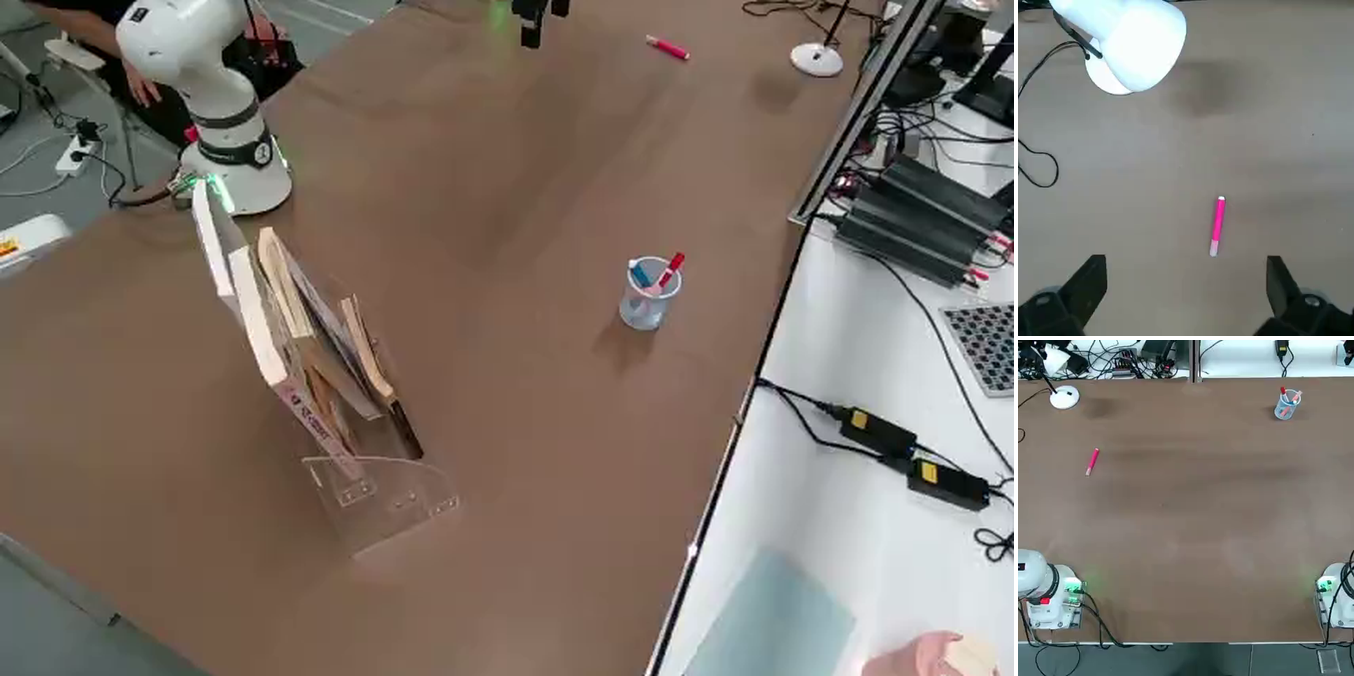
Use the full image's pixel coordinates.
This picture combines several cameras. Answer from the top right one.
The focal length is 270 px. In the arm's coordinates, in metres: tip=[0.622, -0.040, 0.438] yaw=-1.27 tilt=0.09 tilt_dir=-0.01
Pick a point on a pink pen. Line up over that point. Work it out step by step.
Pink pen: pixel (1217, 225)
Going straight down, the gripper lands at: (1196, 187)
Error right in the image ≈ 0.044 m
Error up in the image ≈ -0.083 m
Image right, in the arm's axes = (cos(yaw), sin(yaw)) = (cos(-1.27), sin(-1.27)) = (0.296, -0.955)
Image up, in the arm's axes = (-sin(yaw), cos(yaw)) = (0.955, 0.296)
Move = error right × image right + error up × image up = 0.044 × (0.296, -0.955) + (-0.083) × (0.955, 0.296) = (-0.066, -0.067) m
New position = tip + move = (0.622, -0.040) + (-0.066, -0.067) = (0.556, -0.107) m
Length of the move = √((-0.066)² + (-0.067)²) = 0.094 m
Already lined up (within 0.02 m)? 0.094 ≥ 0.02, so no
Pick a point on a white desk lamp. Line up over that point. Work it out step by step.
White desk lamp: pixel (1128, 42)
Going straight down, the gripper lands at: (1196, 187)
Error right in the image ≈ -0.068 m
Error up in the image ≈ 0.185 m
Image right, in the arm's axes = (cos(yaw), sin(yaw)) = (cos(-1.27), sin(-1.27)) = (0.296, -0.955)
Image up, in the arm's axes = (-sin(yaw), cos(yaw)) = (0.955, 0.296)
Move = error right × image right + error up × image up = -0.068 × (0.296, -0.955) + 0.185 × (0.955, 0.296) = (0.157, 0.120) m
New position = tip + move = (0.622, -0.040) + (0.157, 0.120) = (0.779, 0.080) m
Length of the move = √(0.157² + 0.120²) = 0.198 m
Already lined up (within 0.02 m)? 0.198 ≥ 0.02, so no
